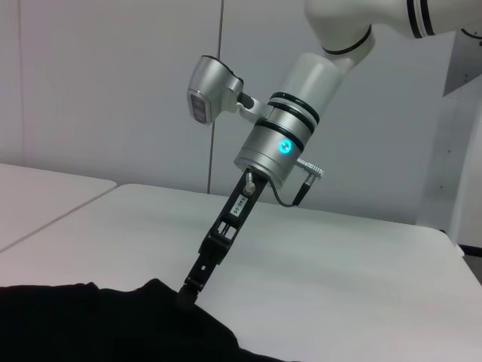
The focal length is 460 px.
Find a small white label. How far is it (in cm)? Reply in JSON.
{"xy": [242, 200], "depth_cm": 40.4}
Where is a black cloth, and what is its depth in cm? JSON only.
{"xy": [80, 322], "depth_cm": 40.7}
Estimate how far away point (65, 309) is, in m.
0.42
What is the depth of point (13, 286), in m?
0.46
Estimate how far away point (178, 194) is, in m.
0.82
